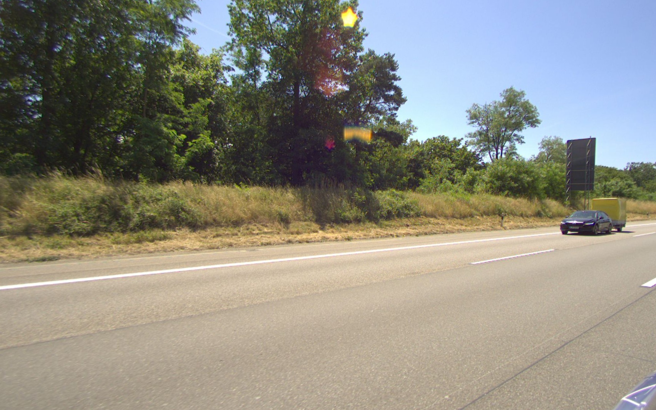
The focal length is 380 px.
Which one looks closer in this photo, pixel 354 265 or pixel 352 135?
pixel 354 265

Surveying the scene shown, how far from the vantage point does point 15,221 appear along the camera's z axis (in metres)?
11.8

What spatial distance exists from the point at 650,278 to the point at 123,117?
87.5ft

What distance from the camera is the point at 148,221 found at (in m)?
14.3

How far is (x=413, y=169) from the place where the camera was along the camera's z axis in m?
38.8

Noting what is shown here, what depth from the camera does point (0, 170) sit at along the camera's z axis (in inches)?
623

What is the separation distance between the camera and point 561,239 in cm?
1751

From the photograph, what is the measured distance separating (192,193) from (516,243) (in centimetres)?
1363

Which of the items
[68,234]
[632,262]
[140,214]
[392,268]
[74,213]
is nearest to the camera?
[392,268]

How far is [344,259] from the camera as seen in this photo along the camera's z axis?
34.9 ft

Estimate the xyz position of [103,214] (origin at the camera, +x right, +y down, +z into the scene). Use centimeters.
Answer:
(-786, 33, 1336)

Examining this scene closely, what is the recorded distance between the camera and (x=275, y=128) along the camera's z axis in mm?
28591

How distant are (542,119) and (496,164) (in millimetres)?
17409

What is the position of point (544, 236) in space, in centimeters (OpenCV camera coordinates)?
(1075, 152, 1894)

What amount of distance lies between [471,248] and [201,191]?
1140cm

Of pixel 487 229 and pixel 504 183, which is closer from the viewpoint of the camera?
pixel 487 229

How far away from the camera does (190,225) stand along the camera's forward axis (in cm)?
1499

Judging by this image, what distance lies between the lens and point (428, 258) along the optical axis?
36.1ft

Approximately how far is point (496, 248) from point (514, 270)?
190 inches

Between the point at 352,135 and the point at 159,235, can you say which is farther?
the point at 352,135

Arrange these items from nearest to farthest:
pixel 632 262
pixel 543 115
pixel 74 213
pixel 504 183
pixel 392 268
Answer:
pixel 392 268 → pixel 632 262 → pixel 74 213 → pixel 504 183 → pixel 543 115

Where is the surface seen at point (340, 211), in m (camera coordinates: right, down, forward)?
(0.64, 0.35, 20.38)

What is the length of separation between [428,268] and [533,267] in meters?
2.62
